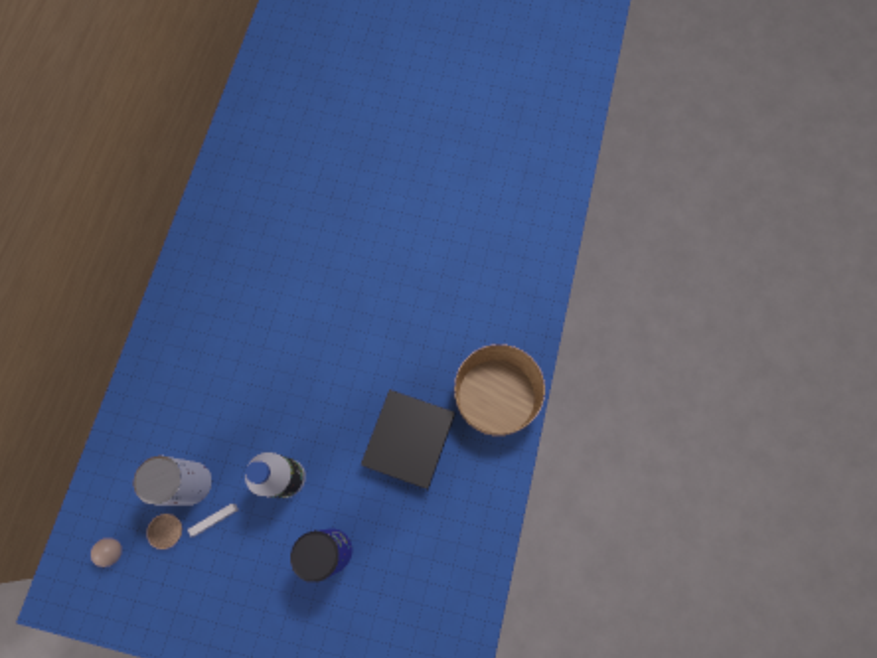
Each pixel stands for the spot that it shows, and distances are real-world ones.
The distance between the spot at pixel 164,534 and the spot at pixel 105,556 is 82 millimeters.
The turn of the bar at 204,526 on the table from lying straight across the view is 31 deg.
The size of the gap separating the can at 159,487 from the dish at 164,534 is 19 millimeters.
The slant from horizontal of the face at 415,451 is 0 deg.
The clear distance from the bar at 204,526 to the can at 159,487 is 30 millimeters.
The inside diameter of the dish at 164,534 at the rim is 48 millimeters.
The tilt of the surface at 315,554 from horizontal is 0 deg.
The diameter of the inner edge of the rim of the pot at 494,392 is 134 millimeters.
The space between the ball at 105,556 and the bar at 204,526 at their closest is 100 millimeters.
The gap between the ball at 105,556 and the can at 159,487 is 95 millimeters.
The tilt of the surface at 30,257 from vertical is 0 deg.
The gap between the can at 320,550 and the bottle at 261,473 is 70 millimeters.
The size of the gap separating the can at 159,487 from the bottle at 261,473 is 85 millimeters.
